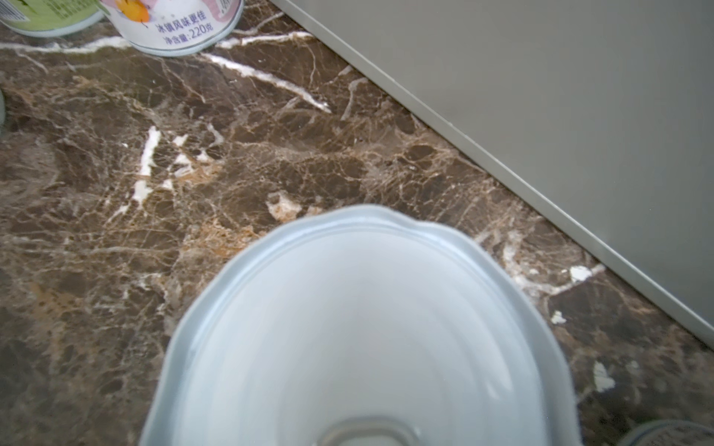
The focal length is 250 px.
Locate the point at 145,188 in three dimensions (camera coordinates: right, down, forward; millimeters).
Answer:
(-100, -15, 120)

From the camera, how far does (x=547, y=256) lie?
0.376 ft

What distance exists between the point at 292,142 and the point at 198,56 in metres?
0.078

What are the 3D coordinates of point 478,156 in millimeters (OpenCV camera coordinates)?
(60, -30, 121)

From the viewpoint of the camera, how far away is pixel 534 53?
3.06 inches

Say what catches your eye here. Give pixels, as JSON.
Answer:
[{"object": "close-up can", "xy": [359, 328]}]

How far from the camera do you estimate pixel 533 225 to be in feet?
0.389

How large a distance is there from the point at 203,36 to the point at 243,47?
0.067ft

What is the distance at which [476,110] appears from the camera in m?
0.105

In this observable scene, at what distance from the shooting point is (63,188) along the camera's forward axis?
0.119 meters

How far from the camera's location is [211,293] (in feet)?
0.348

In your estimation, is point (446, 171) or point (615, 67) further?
point (446, 171)

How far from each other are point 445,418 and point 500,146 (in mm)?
102

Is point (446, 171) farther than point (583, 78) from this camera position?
Yes

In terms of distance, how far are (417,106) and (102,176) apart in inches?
6.21

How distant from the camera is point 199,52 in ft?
0.469

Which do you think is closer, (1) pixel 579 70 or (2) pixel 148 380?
(1) pixel 579 70

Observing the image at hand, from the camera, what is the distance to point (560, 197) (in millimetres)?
106
